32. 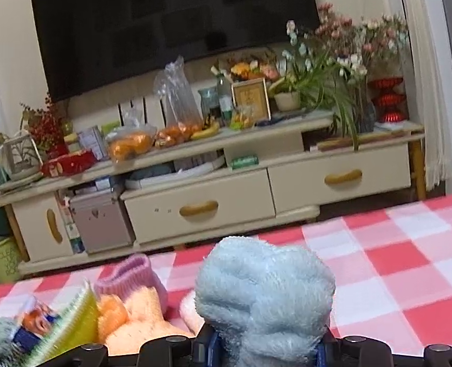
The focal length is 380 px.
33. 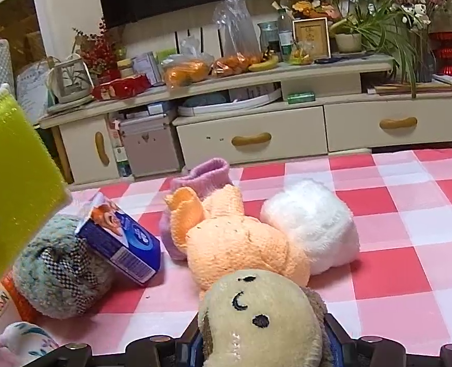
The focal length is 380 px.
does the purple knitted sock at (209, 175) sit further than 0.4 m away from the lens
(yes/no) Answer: no
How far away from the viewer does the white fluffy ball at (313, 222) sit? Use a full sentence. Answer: The distance from the camera to the white fluffy ball at (313, 222) is 0.25 m.
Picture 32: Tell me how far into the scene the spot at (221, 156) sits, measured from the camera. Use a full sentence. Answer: The spot at (221, 156) is at a depth of 1.43 m.
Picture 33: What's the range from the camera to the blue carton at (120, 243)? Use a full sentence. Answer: The camera sees the blue carton at (120, 243) at a depth of 0.28 m.
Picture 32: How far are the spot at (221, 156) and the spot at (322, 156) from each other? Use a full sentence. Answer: From the spot at (221, 156) to the spot at (322, 156) it is 0.37 m.
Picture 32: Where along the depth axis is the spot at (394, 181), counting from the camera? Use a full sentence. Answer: The depth at the spot at (394, 181) is 1.33 m.
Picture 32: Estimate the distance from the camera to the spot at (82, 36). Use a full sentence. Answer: The camera is separated from the spot at (82, 36) by 1.50 m.
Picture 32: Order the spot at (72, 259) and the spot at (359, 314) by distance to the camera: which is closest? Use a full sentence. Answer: Comparing how far the spot at (72, 259) and the spot at (359, 314) are from the camera, the nearer is the spot at (359, 314).
